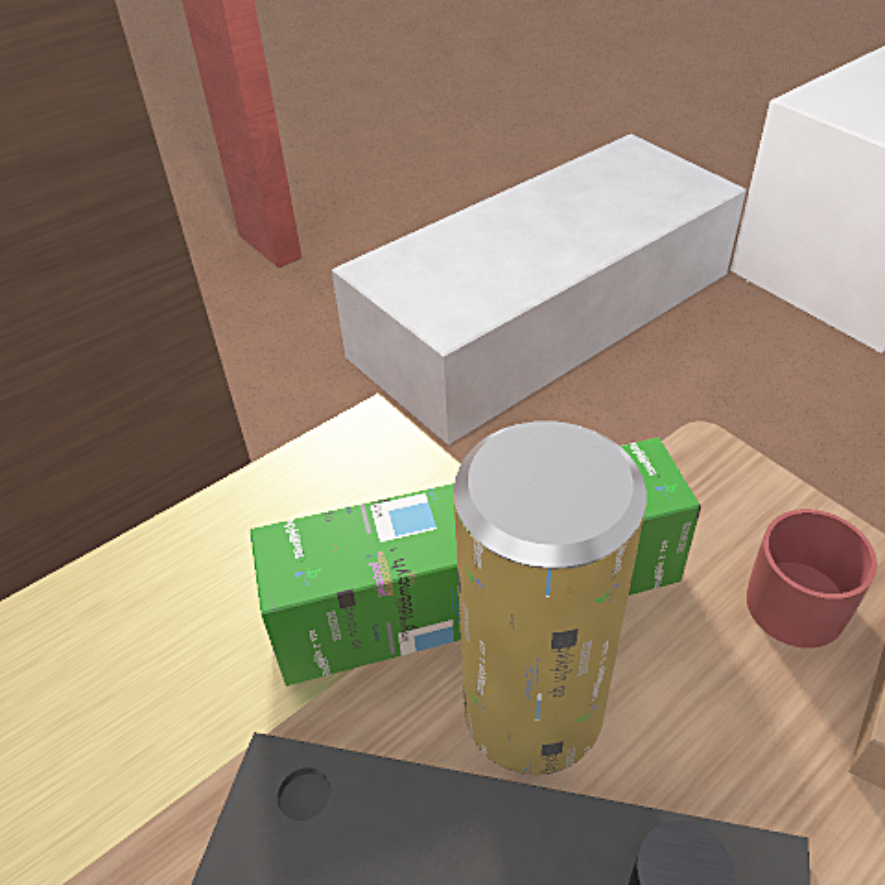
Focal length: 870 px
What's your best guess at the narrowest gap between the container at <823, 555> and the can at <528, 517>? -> ~7.4 cm
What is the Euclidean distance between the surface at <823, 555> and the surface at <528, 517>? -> ~19.4 cm
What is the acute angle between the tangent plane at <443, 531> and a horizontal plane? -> ~0 deg
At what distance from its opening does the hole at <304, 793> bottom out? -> ~0.5 cm
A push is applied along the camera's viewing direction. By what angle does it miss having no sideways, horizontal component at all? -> ~44 deg
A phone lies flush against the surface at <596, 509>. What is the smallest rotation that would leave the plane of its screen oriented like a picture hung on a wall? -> ~90 deg
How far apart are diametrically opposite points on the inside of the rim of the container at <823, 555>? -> ~4.0 cm
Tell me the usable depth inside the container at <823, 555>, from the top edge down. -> ~3.3 cm
